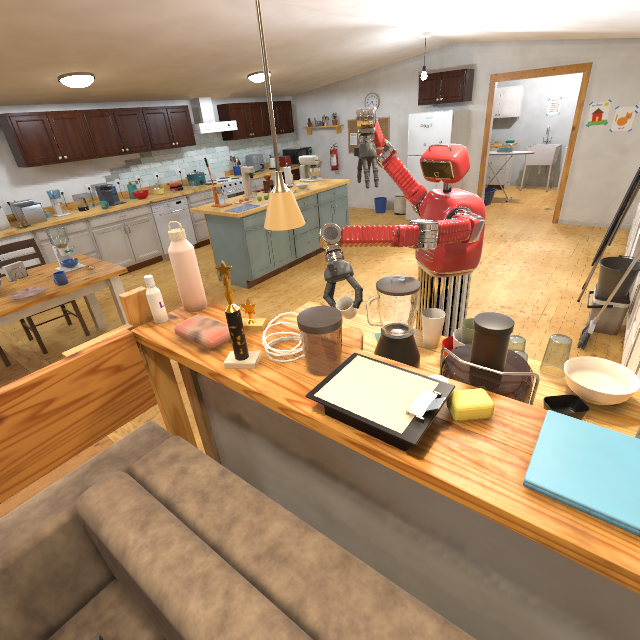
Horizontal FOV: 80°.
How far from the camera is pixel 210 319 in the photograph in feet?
4.085

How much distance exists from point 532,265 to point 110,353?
15.394ft

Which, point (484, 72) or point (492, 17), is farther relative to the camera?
point (484, 72)

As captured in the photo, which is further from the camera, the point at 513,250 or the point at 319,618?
the point at 513,250

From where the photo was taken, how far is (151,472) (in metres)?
1.197

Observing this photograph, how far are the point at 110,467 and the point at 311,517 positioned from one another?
704 mm

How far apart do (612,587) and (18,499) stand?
2730 mm

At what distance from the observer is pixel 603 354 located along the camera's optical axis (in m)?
2.928

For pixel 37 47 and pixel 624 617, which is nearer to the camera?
pixel 624 617

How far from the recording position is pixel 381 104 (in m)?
6.826

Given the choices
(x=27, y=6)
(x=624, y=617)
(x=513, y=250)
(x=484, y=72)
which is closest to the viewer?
(x=624, y=617)

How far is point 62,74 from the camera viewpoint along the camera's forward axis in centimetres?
370.1

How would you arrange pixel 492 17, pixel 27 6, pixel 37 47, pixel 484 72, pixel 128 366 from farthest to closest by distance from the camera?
pixel 484 72
pixel 492 17
pixel 37 47
pixel 27 6
pixel 128 366

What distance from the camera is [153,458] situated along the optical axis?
4.090 feet

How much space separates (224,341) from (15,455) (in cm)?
66.5

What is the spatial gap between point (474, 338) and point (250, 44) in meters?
4.261

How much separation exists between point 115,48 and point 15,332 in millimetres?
2975

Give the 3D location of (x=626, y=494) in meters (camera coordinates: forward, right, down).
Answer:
(0.619, 0.497, 0.283)

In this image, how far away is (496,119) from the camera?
841.8cm

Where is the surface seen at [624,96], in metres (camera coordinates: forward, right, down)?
(4.921, 3.922, -2.878)

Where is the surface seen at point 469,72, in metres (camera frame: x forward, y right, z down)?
(5.641, 2.207, -3.654)

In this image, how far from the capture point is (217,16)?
9.957 ft

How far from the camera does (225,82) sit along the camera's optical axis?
17.766 ft
